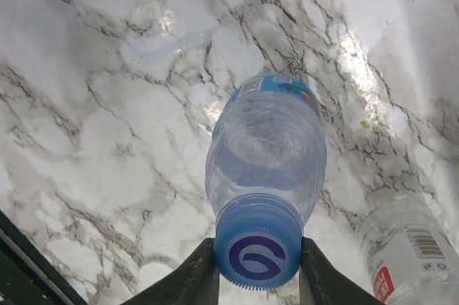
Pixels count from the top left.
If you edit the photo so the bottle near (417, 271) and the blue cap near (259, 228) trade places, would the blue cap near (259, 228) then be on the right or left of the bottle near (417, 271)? right
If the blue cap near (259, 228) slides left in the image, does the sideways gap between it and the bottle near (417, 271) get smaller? no
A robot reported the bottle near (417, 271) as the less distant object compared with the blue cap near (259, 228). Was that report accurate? no
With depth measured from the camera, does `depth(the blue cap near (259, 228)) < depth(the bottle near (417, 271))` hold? yes
